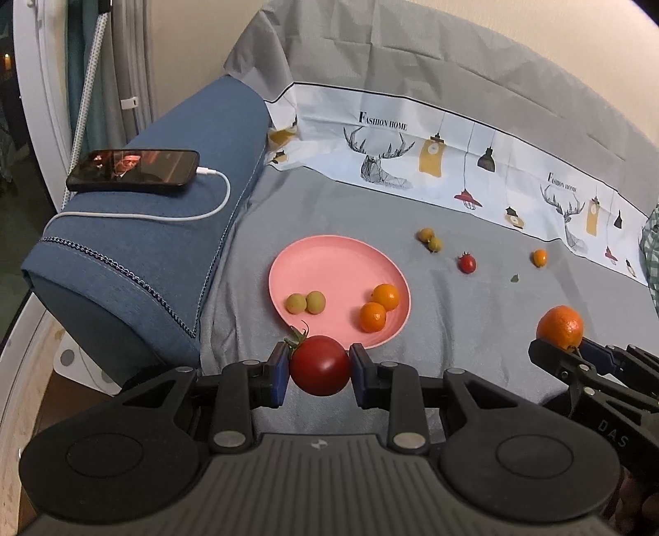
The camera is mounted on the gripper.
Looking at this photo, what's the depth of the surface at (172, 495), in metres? 0.039 metres.
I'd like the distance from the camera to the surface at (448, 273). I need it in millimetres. 508 millimetres.
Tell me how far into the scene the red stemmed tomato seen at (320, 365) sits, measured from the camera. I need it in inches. 5.1 inches.
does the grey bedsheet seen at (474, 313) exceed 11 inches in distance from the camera Yes.
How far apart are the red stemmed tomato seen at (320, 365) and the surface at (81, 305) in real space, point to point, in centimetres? 22.8 centimetres.
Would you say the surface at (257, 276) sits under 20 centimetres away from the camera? No.
